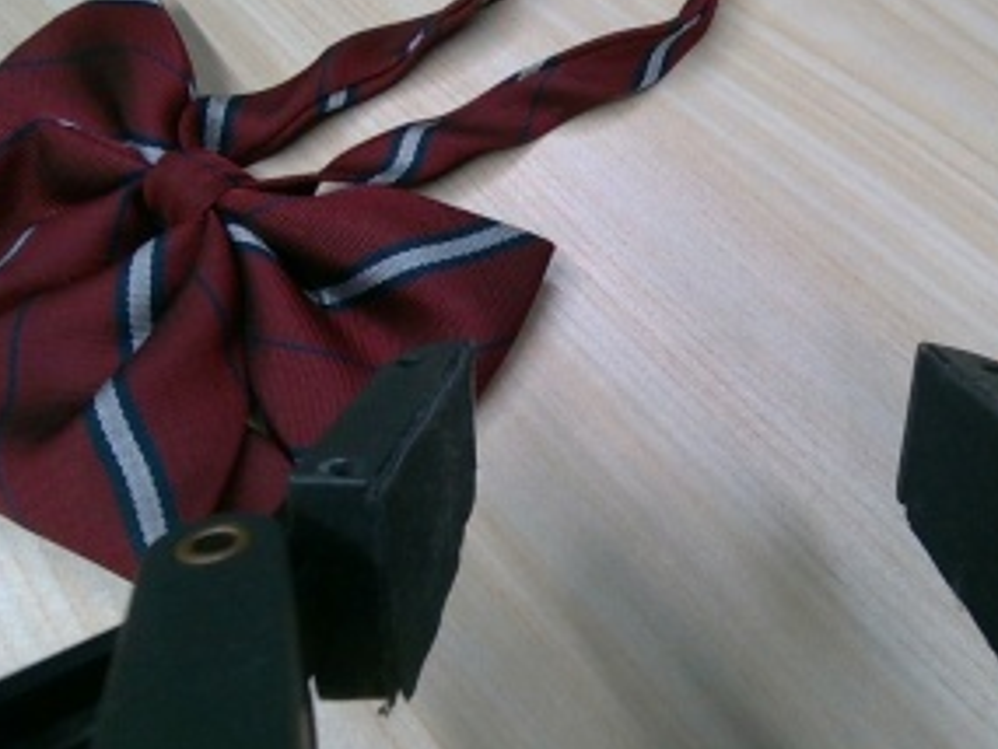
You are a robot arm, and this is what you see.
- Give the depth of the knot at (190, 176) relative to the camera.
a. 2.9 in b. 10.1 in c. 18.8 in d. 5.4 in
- d
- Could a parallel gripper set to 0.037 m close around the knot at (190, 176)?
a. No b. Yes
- b
